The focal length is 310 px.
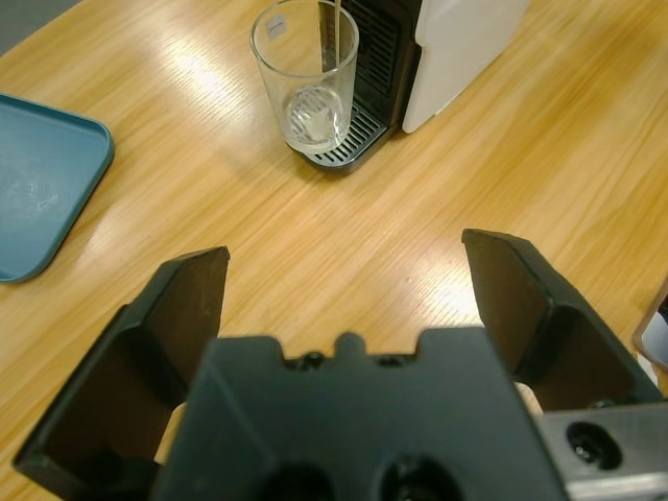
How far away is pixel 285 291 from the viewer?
10.66 inches

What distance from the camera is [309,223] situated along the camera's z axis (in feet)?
0.946

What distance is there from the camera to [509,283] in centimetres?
9.1

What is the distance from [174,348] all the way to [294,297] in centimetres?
18.5

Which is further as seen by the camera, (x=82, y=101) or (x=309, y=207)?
(x=82, y=101)

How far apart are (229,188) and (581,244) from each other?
0.336m

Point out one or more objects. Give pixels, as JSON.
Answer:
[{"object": "glass", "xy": [308, 85]}]

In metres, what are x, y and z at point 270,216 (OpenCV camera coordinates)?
(-0.065, -0.051, 0.289)

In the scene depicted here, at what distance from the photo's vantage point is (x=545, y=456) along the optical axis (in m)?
0.041

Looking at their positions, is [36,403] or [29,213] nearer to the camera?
[36,403]

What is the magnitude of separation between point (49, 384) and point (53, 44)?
37.8 cm

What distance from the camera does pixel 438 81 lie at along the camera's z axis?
0.879 feet

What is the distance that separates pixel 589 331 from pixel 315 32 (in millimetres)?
280

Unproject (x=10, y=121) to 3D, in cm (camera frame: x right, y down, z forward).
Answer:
(-34.4, -15.5, 30.7)

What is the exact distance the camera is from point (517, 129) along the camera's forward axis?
0.320 m

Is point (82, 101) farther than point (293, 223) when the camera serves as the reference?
Yes

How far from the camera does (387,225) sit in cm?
28.9

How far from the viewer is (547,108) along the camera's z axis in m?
0.329
